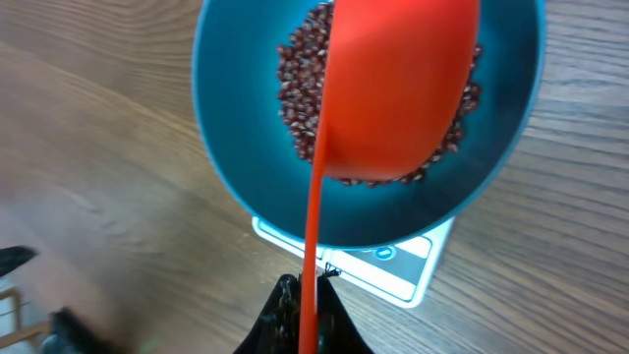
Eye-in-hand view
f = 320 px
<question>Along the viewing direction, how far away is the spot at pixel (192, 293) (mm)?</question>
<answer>362</answer>
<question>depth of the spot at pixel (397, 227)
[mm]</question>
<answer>148</answer>
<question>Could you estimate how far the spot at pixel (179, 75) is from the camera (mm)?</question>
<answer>329</answer>
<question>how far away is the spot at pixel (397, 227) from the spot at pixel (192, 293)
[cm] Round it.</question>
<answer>30</answer>
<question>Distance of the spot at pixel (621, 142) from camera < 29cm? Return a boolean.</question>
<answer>True</answer>
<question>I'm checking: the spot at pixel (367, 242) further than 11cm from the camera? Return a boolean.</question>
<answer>True</answer>
